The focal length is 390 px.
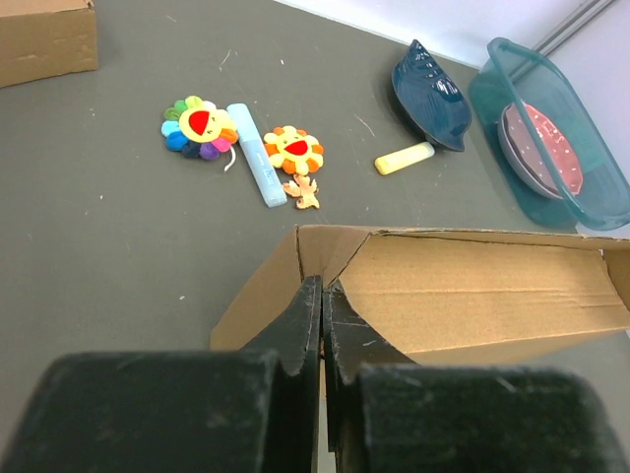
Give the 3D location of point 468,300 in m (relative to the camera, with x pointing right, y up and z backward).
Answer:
(0.079, -0.033, -0.203)

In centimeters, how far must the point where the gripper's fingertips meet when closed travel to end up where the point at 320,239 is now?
1.8

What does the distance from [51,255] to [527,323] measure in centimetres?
32.5

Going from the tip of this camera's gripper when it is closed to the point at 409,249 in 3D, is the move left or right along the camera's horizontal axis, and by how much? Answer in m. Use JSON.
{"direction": "right", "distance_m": 0.046}

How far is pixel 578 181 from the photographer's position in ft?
2.27

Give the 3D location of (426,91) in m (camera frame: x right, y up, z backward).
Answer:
(0.172, 0.235, -0.615)

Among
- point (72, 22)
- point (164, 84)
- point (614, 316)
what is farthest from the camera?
point (164, 84)

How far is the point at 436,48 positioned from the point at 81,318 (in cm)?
72.3

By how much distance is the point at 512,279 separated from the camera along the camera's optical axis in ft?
0.75

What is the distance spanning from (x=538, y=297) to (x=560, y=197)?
1.493 ft

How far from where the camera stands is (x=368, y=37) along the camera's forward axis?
61.7cm

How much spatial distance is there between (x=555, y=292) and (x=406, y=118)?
38.4cm

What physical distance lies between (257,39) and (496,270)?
1.373 ft

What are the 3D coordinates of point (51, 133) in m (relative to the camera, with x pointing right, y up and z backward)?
(-0.223, 0.086, -0.317)

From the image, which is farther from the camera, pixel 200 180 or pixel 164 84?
pixel 164 84

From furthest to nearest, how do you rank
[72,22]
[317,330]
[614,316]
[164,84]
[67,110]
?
[164,84], [67,110], [72,22], [614,316], [317,330]

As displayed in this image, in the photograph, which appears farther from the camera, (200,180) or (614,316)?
(200,180)

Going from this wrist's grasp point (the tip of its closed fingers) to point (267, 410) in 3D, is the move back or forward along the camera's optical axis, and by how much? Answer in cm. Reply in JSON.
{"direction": "back", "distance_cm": 11.4}

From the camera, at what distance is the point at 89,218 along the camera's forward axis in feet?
1.00

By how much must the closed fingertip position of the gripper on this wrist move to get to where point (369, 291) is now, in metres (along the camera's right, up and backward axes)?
(0.022, -0.005, -0.027)

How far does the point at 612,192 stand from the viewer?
0.68 meters

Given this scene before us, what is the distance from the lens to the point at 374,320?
170 mm

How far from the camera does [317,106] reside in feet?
1.60

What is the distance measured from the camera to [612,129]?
70.1cm

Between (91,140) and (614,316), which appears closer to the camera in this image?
(614,316)

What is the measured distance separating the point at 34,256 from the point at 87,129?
4.81 inches

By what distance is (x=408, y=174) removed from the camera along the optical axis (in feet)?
1.72
